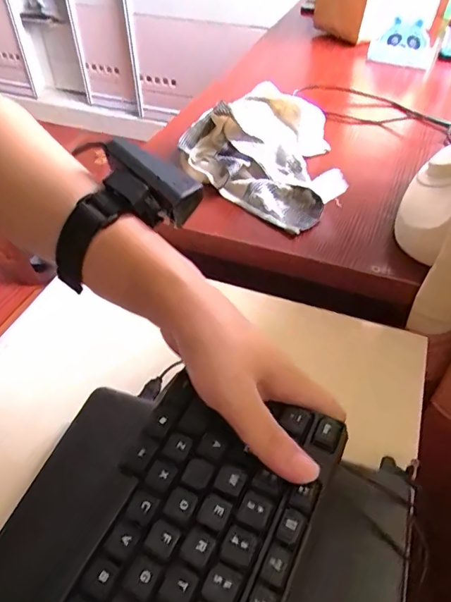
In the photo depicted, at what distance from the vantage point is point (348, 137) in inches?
26.16

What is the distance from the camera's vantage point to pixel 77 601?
0.22 metres

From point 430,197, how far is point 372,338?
164 mm

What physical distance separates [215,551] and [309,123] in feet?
1.70

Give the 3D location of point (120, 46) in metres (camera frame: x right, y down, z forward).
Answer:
(-0.401, -0.974, 1.738)

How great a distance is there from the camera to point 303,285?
0.49 m

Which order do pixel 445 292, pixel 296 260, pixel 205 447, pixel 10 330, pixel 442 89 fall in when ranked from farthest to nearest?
pixel 442 89 → pixel 296 260 → pixel 445 292 → pixel 10 330 → pixel 205 447

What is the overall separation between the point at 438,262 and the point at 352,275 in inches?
3.10

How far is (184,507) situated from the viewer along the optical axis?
0.25 meters

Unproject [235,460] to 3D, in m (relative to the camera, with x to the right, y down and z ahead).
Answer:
(0.005, 0.092, 0.260)

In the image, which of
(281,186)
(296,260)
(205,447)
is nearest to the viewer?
(205,447)

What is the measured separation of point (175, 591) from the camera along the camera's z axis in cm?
21.7

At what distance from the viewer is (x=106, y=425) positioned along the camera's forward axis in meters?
0.31

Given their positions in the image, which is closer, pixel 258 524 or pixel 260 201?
pixel 258 524

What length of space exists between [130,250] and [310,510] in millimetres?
180

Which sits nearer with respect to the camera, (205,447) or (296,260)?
(205,447)

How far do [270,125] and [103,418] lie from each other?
1.395 ft

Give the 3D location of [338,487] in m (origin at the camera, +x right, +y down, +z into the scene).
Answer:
(0.072, 0.118, 0.288)

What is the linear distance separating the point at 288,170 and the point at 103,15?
156.8 centimetres

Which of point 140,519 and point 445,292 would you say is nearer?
point 140,519

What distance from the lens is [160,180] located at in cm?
30.3

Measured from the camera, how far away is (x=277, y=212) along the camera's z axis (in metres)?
0.50

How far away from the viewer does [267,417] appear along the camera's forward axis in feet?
0.81
